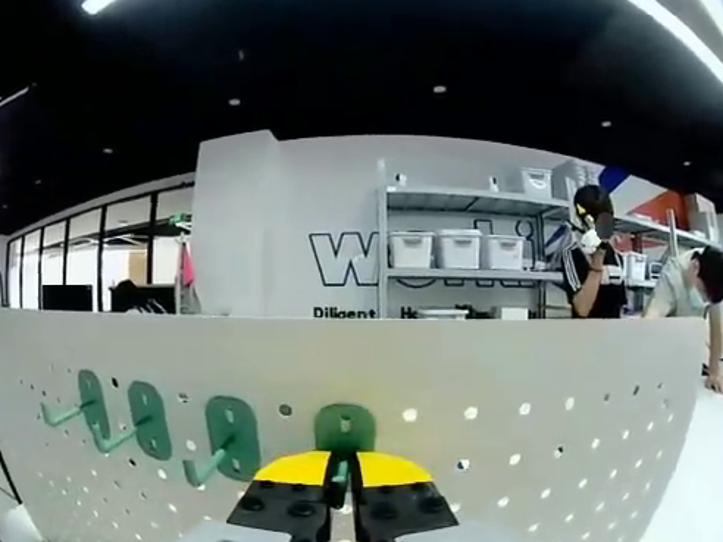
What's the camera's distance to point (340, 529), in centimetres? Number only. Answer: 11.1
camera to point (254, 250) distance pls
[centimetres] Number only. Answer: 246.8
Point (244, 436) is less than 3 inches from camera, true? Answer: nope
